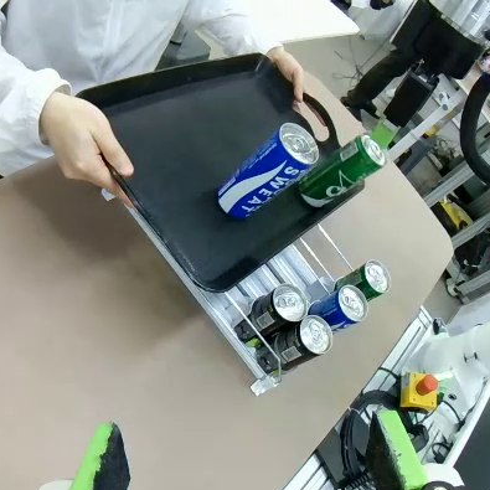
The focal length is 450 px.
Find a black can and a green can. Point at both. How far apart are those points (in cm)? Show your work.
Black can: at (303, 341), depth ≈ 54.7 cm
Green can: at (371, 278), depth ≈ 61.4 cm
Offset across the image ≈ 14.1 cm
Depth offset = 61.4 - 54.7 = 6.7 cm
Total distance = sqrt(offset across the image^2 + depth offset^2) = sqrt(14.1^2 + 6.7^2) = 15.6 cm
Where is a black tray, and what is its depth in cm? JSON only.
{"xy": [186, 123], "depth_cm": 59.0}
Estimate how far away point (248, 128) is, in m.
0.64
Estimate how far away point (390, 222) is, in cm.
92.1
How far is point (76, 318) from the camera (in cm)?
56.6
